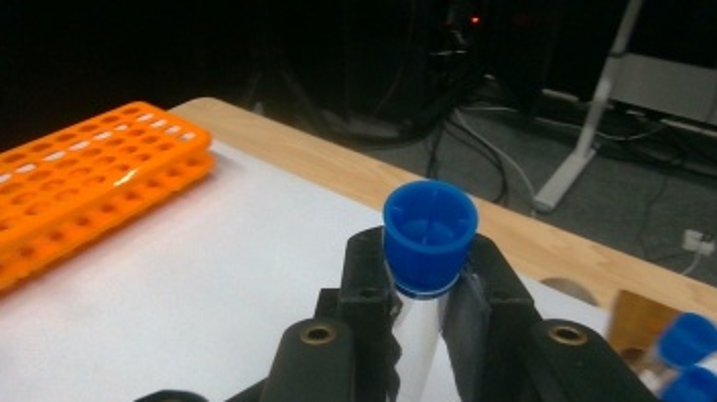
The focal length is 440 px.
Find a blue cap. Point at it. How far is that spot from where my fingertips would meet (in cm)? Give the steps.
Where the fingertips would meet: pixel (407, 269), depth ≈ 11.2 cm
Blue cap: pixel (429, 210), depth ≈ 8.6 cm
Ahead = object depth - fingertip depth = 8.6 - 11.2 = -2.6 cm
Right of the fingertips ≈ 0.2 cm
Down from the fingertips ≈ -1.3 cm
Straight-line distance = sqrt(ahead^2 + right^2 + down^2) = sqrt((-2.6)^2 + 0.2^2 + (-1.3)^2) = 2.9 cm
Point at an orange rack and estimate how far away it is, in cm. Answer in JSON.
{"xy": [49, 193], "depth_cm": 34.7}
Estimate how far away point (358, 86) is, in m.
1.55
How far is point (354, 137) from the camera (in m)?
1.66
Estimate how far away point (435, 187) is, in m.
0.08
